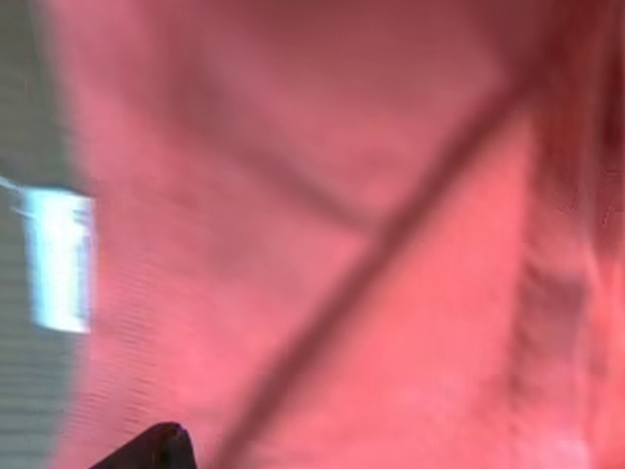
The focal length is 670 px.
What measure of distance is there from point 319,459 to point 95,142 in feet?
0.296

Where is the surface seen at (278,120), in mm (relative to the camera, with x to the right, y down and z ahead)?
(-7, -25, 148)

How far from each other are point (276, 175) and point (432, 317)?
4.9 cm

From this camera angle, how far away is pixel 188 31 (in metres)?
0.144

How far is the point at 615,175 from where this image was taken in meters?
0.146

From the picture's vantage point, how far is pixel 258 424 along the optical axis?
0.166 meters

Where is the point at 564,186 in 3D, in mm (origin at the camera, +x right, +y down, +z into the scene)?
(58, -11, 148)

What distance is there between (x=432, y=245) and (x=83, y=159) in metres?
0.078

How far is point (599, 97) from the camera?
142mm

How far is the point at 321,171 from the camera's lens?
0.492 ft

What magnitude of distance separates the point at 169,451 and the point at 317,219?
0.069 metres

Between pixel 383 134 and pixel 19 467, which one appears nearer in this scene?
pixel 383 134

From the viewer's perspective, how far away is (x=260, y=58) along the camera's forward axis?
145mm

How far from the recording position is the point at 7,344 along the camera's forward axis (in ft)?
0.539

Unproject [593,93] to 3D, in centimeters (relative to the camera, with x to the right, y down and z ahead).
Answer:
(6.3, -3.2, 14.2)

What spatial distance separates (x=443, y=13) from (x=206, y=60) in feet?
0.168

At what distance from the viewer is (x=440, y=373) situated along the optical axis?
0.161 metres

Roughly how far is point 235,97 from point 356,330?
0.060 m

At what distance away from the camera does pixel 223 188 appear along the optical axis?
15.2 centimetres
